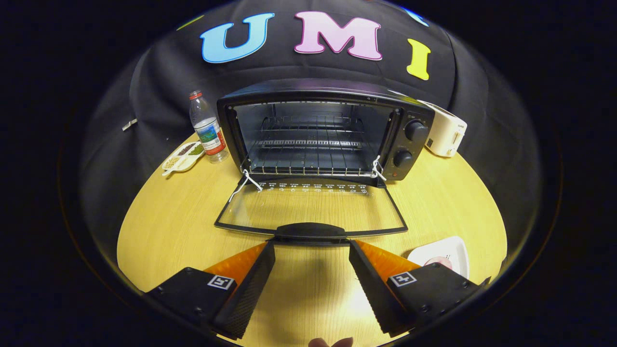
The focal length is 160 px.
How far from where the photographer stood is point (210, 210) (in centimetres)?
24.3

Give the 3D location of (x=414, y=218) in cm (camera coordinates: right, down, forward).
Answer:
(20.1, 9.6, 24.7)

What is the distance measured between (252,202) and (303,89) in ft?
0.749

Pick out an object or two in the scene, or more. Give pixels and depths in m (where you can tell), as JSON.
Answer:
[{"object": "black toaster oven", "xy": [409, 108], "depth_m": 0.171}, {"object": "white toaster", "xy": [446, 132]}, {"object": "small divided snack dish", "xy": [183, 156], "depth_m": 0.375}, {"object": "plastic water bottle", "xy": [207, 127]}, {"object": "white plate", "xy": [451, 252]}, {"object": "wire rack", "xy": [308, 154]}]

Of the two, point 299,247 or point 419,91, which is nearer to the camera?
point 299,247

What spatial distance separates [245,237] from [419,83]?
94.8 centimetres

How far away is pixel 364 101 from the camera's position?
0.557 feet

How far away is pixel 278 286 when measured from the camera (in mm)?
150

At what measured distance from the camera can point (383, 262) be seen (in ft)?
0.299

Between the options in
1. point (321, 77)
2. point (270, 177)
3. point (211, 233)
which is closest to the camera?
point (211, 233)

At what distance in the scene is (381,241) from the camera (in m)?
0.213

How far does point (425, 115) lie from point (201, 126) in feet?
1.446

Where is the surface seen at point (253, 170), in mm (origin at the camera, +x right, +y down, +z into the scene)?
(-111, -10, 276)

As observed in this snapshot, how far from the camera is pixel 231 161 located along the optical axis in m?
0.370

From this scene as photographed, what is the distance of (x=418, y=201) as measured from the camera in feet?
0.925

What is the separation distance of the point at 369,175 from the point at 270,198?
188mm

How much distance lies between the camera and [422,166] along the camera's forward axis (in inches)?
15.59

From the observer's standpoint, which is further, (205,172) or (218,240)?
(205,172)
